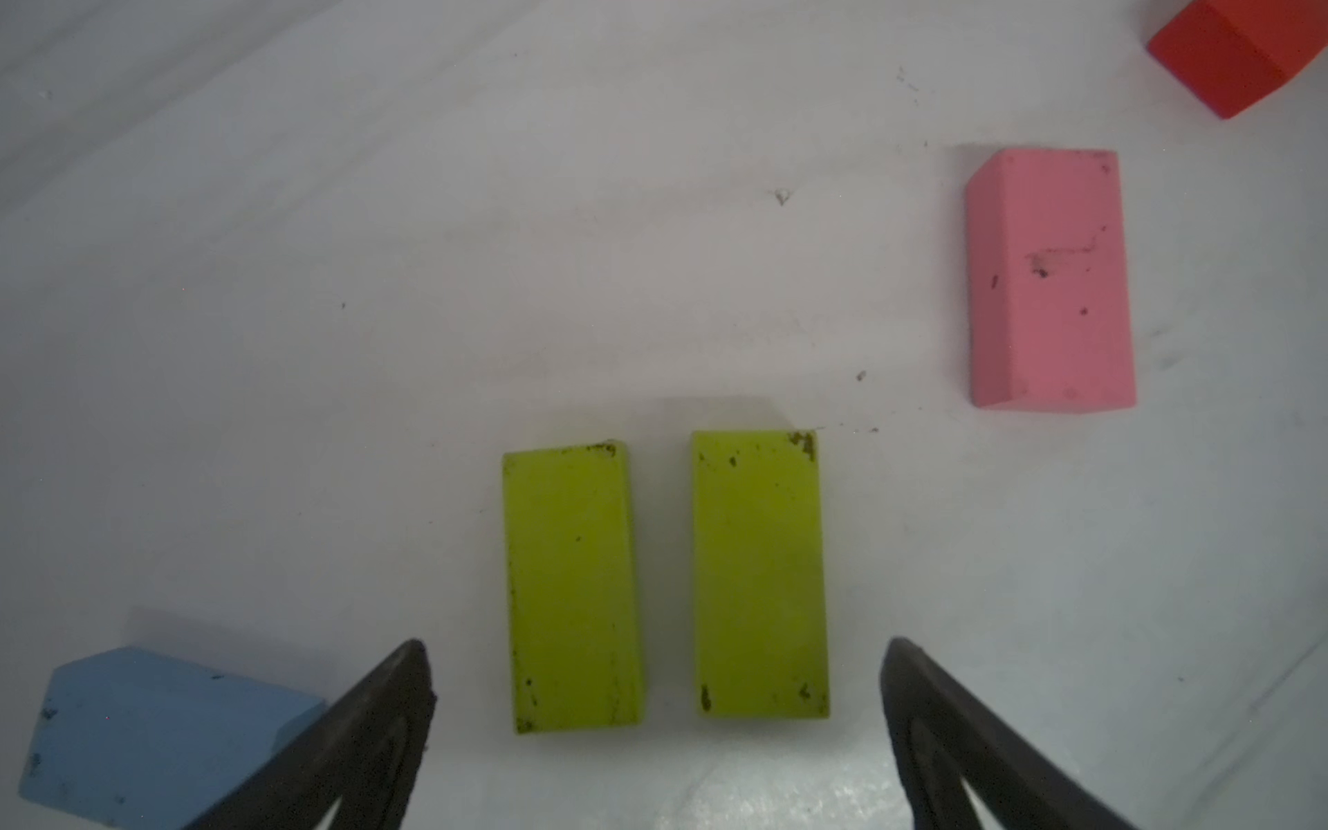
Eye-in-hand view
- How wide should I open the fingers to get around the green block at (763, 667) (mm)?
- 30 mm
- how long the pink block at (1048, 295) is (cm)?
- 6.1 cm
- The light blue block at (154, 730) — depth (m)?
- 0.110 m
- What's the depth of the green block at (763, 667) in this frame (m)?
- 0.106 m
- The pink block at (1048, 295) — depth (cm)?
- 11.1 cm
